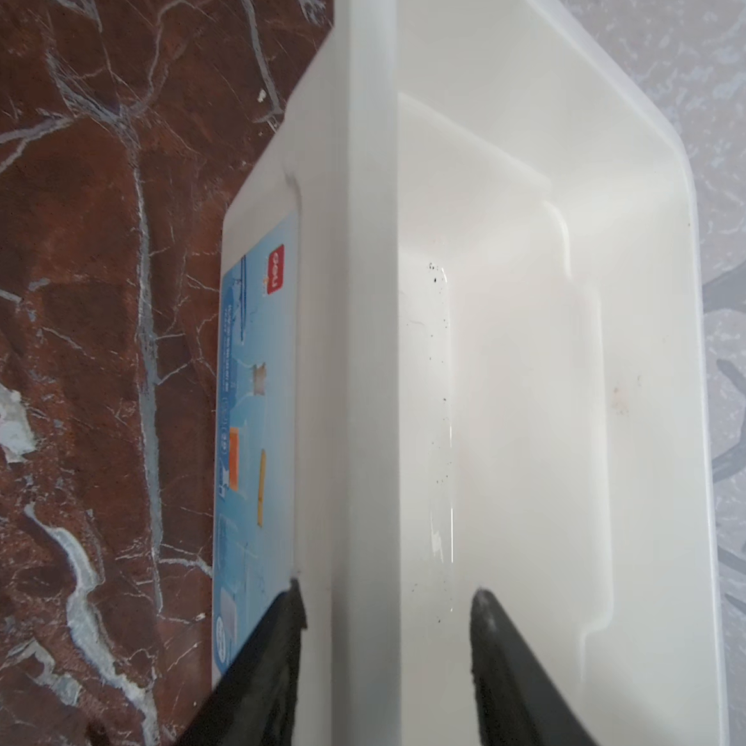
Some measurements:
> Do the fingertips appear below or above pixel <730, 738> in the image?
The fingertips appear above pixel <730, 738> in the image.
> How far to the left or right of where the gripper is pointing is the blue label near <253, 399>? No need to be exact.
Close to 5 cm to the left.
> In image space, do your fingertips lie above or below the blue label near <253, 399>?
The fingertips appear below the blue label near <253, 399> in the photo.
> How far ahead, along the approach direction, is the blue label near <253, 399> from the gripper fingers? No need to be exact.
Roughly 10 cm.
